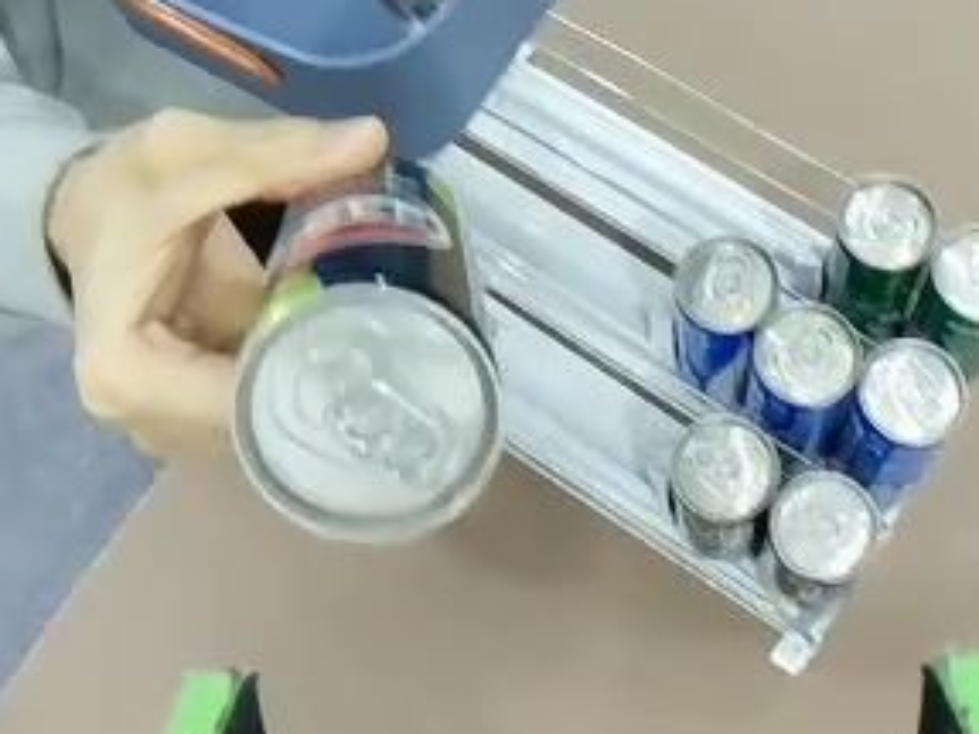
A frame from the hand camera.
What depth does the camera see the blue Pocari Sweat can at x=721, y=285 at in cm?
about 59.4 cm

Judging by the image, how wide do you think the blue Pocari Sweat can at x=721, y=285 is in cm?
about 4.1 cm

